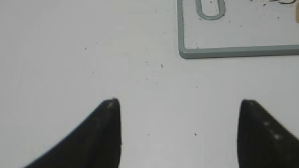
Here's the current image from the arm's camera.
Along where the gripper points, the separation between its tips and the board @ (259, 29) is 30.9cm.
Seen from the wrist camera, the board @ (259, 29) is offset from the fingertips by 10.9cm to the right.
